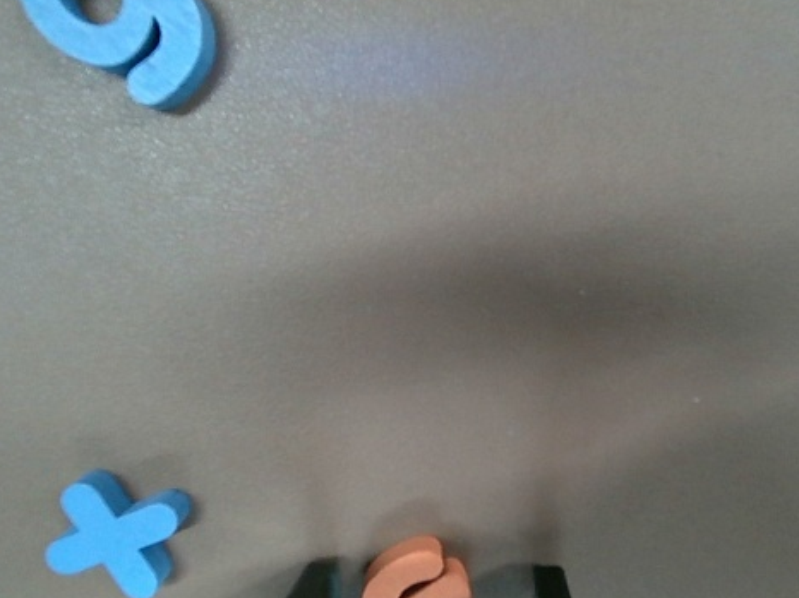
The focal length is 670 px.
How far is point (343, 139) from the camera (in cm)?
13.5
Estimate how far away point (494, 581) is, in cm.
16.1
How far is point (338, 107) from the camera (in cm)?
13.3
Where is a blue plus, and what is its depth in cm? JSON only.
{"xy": [119, 537], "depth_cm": 14.2}
